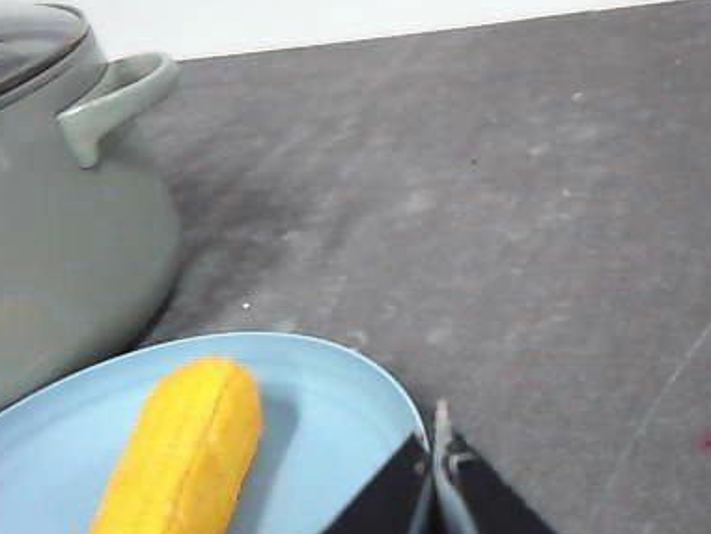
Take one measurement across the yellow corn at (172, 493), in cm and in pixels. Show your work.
Real span ≈ 4.1 cm
Endpoints: (112, 473), (232, 514)
Span in pixels = √((232 − 112)² + (514 − 473)²) = 127 px
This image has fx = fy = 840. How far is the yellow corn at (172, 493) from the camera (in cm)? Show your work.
Distance from the camera = focal length × real span ÷ span in pixels = 840 × 4.1 ÷ 127 = 27.1 cm
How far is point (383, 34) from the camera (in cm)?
79.6
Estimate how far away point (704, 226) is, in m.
0.41
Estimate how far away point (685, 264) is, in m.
0.38
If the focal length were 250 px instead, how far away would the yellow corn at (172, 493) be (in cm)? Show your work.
Distance from the camera = focal length × real span ÷ span in pixels = 250 × 4.1 ÷ 127 = 8.1 cm
